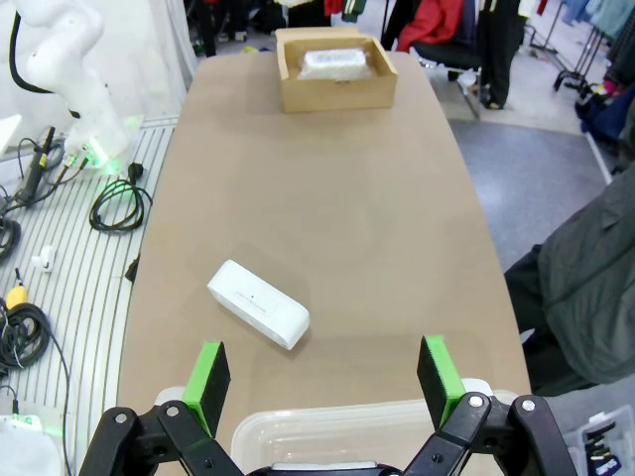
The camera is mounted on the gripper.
Find the depth of the unwrapped clock seen at (259, 304).
=> Looks like 43.8 cm.
Where along the depth axis is point (176, 333), counting from the camera?
=> That's 48.6 cm.
What distance separates the box seen at (336, 88) from the camera?
=> Looks like 70.4 cm.
